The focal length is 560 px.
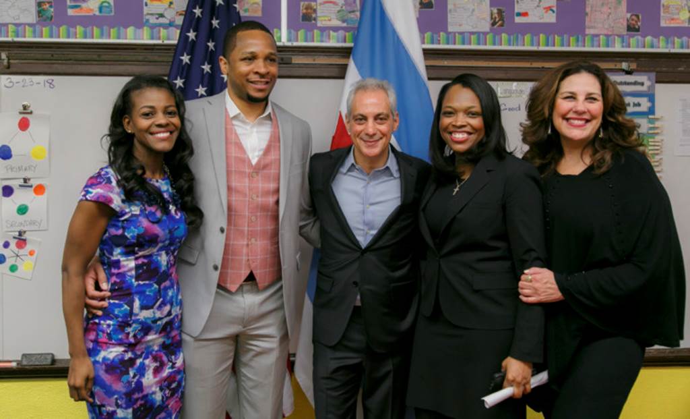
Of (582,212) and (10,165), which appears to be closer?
(582,212)

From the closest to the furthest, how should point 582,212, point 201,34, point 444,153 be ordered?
point 582,212 → point 444,153 → point 201,34

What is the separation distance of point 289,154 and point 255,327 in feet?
2.22

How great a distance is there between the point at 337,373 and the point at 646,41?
2.25 metres

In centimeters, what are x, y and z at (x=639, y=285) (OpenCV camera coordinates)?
(91, 23, 172)

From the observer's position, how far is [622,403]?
5.78ft

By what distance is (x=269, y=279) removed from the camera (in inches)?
83.9

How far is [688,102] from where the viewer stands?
2834 millimetres

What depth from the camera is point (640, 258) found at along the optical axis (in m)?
1.73

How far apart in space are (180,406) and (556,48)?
7.75 ft

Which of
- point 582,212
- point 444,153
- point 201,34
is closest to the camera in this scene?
point 582,212

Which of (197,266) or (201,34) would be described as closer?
(197,266)

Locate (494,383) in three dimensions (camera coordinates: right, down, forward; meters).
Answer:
(0.49, 0.56, 1.81)

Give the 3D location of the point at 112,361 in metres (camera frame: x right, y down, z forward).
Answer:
(-0.75, 0.49, 1.81)

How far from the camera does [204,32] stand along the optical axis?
252 centimetres

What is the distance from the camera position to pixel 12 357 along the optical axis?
2.63 m

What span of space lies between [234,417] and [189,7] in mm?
1828

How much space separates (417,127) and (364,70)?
1.19ft

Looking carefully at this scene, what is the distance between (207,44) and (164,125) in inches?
31.7

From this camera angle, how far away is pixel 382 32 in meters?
2.62

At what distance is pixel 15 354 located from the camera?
8.65 feet

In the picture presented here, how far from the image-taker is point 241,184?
6.77 feet

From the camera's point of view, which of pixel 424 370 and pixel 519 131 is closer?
pixel 424 370
